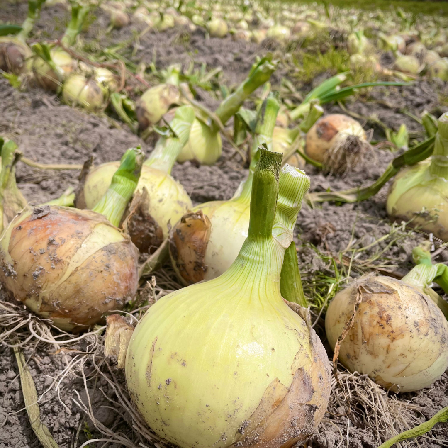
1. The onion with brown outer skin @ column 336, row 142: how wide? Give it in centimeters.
7.1 centimetres.
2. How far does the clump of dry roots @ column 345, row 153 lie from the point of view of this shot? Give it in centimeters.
67.4 centimetres.
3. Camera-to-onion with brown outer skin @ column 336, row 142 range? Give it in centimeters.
68.4 centimetres.
